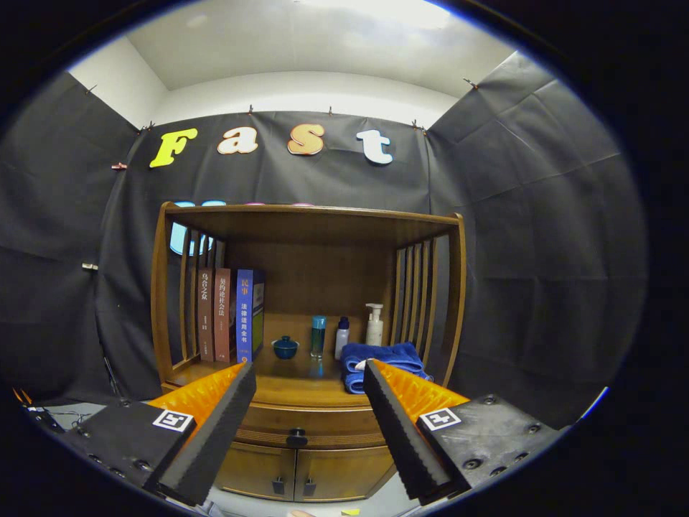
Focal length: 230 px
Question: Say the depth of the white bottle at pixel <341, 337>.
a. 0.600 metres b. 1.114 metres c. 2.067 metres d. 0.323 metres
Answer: a

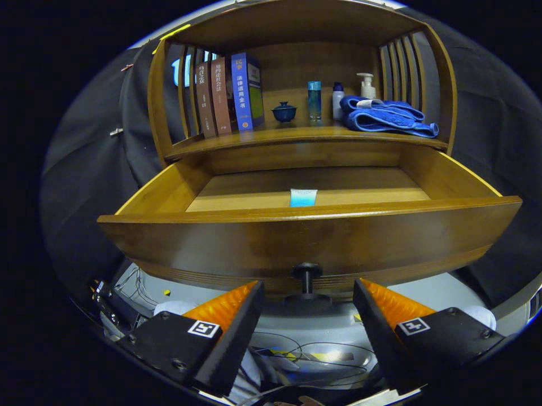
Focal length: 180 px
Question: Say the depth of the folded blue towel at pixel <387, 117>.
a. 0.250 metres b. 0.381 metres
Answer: a

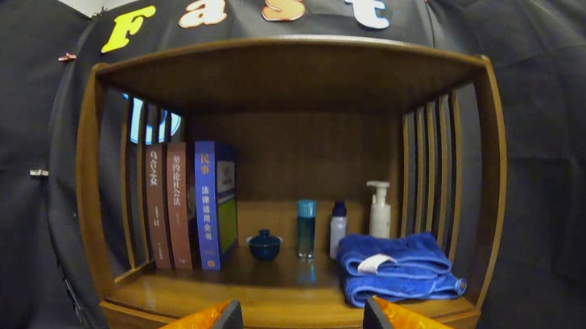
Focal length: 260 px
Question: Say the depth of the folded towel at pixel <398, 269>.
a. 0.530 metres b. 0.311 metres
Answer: b

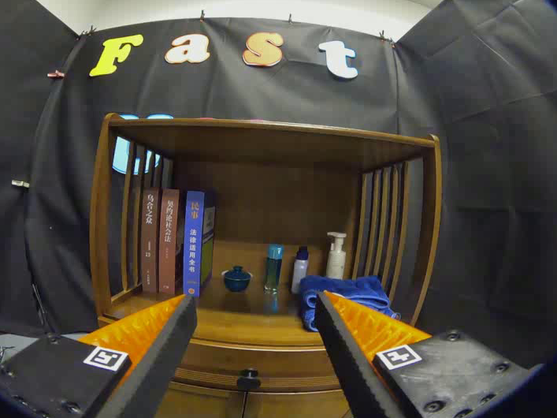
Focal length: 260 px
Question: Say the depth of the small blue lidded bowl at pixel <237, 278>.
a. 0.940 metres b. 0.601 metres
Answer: b

